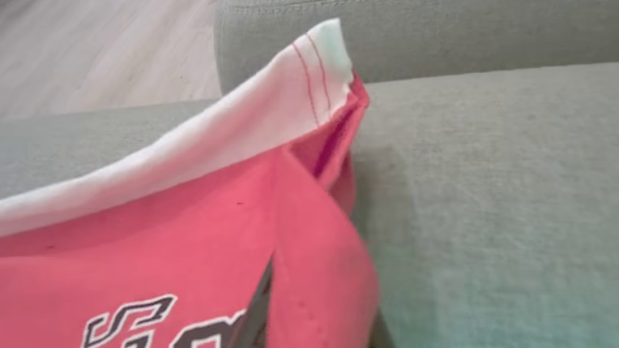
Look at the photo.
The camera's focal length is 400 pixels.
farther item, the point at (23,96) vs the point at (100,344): The point at (23,96)
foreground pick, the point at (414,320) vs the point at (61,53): The point at (414,320)
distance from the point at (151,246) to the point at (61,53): 1.41 meters
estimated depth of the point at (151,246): 0.12 meters
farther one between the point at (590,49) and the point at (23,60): The point at (23,60)
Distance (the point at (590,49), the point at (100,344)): 0.34 meters
